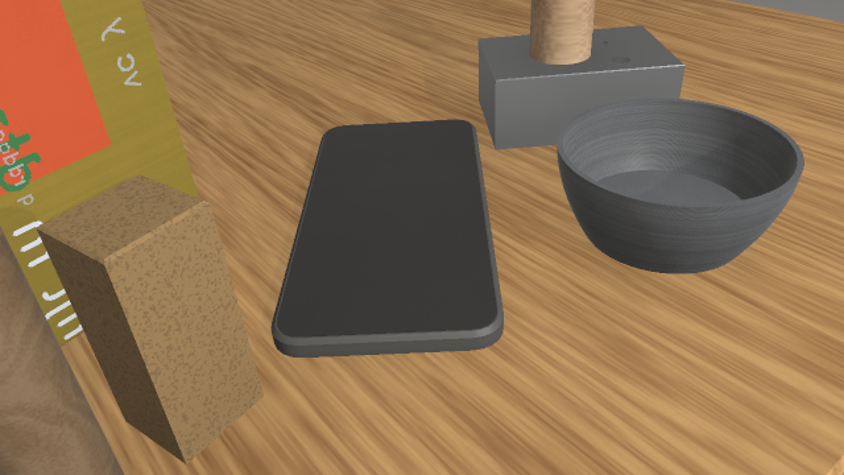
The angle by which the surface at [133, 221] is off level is 0 deg.
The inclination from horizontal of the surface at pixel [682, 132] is 75 deg.
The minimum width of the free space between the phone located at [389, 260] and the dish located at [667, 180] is 0.03 metres.
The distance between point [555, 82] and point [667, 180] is 0.06 metres.
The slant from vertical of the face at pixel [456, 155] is 90 deg.
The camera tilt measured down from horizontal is 35 deg.
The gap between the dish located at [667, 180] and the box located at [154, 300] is 0.11 metres.
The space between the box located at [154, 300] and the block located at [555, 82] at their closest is 0.16 metres.
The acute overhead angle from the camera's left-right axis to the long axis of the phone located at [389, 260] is 90 deg.
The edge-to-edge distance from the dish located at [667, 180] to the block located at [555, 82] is 0.03 metres.
